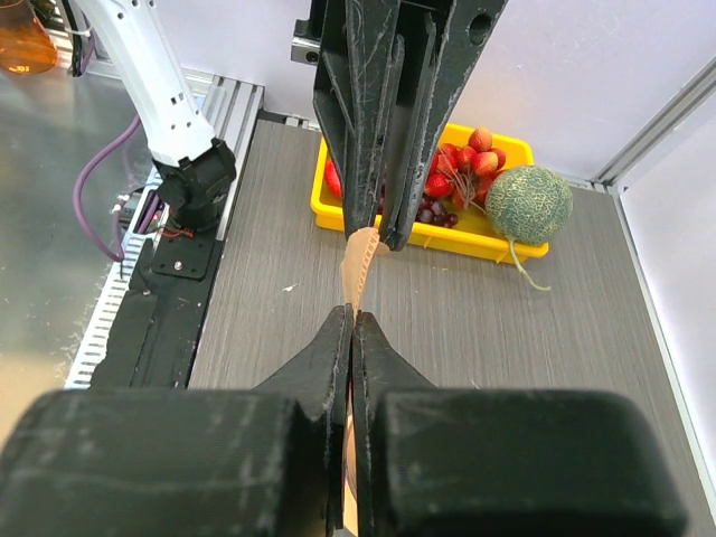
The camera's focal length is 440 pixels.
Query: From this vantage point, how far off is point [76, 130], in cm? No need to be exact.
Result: About 66 cm from the camera.
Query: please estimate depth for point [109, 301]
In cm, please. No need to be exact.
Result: Maybe 55 cm.
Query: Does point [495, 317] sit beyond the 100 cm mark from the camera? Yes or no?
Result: No.
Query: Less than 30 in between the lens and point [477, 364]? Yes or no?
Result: Yes.
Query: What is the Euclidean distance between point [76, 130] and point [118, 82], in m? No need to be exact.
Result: It's about 0.12 m.
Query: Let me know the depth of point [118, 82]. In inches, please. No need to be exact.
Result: I'd estimate 29 in.
